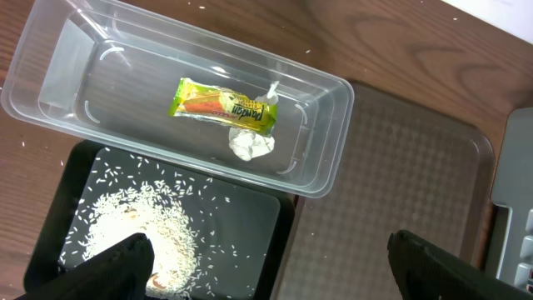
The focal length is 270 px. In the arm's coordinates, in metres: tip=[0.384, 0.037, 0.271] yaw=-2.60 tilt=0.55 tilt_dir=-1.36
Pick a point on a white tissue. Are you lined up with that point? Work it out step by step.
White tissue: at (251, 145)
Where the gripper would land: (226, 187)
Offset right in the image: about 0.029 m
Offset up in the image: about 0.055 m
Image right, in the arm's axes = (cos(yaw), sin(yaw)) = (cos(-2.60), sin(-2.60)) = (-0.857, -0.516)
Image up, in the arm's axes = (-sin(yaw), cos(yaw)) = (0.516, -0.857)
Move = offset right * image right + offset up * image up = 0.029 * (-0.857, -0.516) + 0.055 * (0.516, -0.857) = (0.004, -0.062) m
Goal = tip + move = (0.384, 0.037) + (0.004, -0.062) = (0.388, -0.025) m
Distance to move = sqrt(0.004^2 + (-0.062)^2) = 0.062 m
Lined up (within 0.02 m)? 0.062 >= 0.02, so no
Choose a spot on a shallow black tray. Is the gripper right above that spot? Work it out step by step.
Shallow black tray: at (252, 219)
Where the gripper would land: (226, 187)
Offset right in the image: about 0.037 m
Offset up in the image: about -0.043 m
Image right, in the arm's axes = (cos(yaw), sin(yaw)) = (cos(-2.60), sin(-2.60)) = (-0.857, -0.516)
Image up, in the arm's axes = (-sin(yaw), cos(yaw)) = (0.516, -0.857)
Move = offset right * image right + offset up * image up = 0.037 * (-0.857, -0.516) + (-0.043) * (0.516, -0.857) = (-0.054, 0.018) m
Goal = tip + move = (0.384, 0.037) + (-0.054, 0.018) = (0.330, 0.055) m
Distance to move = sqrt((-0.054)^2 + 0.018^2) = 0.057 m
Lined up (within 0.02 m)? 0.057 >= 0.02, so no
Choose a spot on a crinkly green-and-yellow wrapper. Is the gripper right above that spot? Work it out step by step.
Crinkly green-and-yellow wrapper: at (213, 103)
Where the gripper would land: (226, 187)
Offset right in the image: about -0.019 m
Offset up in the image: about 0.106 m
Image right, in the arm's axes = (cos(yaw), sin(yaw)) = (cos(-2.60), sin(-2.60)) = (-0.857, -0.516)
Image up, in the arm's axes = (-sin(yaw), cos(yaw)) = (0.516, -0.857)
Move = offset right * image right + offset up * image up = -0.019 * (-0.857, -0.516) + 0.106 * (0.516, -0.857) = (0.071, -0.081) m
Goal = tip + move = (0.384, 0.037) + (0.071, -0.081) = (0.455, -0.044) m
Distance to move = sqrt(0.071^2 + (-0.081)^2) = 0.108 m
Lined up (within 0.02 m)? 0.108 >= 0.02, so no
